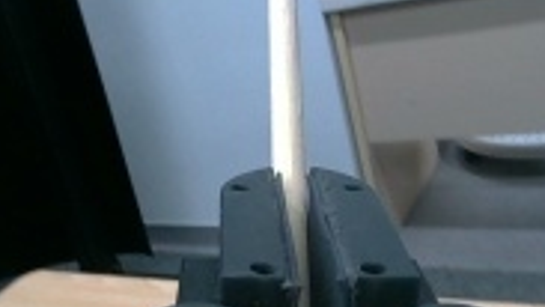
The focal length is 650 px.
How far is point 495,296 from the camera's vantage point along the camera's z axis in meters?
1.502

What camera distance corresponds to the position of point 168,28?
1.786 metres

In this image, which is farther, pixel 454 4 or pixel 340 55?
pixel 340 55

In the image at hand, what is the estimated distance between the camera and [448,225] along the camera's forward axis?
1.854m

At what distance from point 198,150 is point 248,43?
39.1 cm

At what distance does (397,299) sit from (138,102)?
1.922 metres

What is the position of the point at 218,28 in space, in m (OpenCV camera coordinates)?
(-0.144, -0.328, 1.716)

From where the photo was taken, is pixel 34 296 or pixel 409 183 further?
pixel 409 183

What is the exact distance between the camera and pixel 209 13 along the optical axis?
67.21 inches

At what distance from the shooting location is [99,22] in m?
1.875

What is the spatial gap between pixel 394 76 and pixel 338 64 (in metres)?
0.143

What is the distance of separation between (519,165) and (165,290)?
1.692 meters

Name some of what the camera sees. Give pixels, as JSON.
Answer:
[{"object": "stick", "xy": [284, 4]}]

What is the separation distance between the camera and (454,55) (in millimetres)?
1496

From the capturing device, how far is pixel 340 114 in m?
1.679

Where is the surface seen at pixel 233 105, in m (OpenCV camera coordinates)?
(-0.110, -0.131, 1.804)

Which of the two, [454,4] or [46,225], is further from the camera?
[46,225]

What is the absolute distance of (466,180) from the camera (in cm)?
209.2
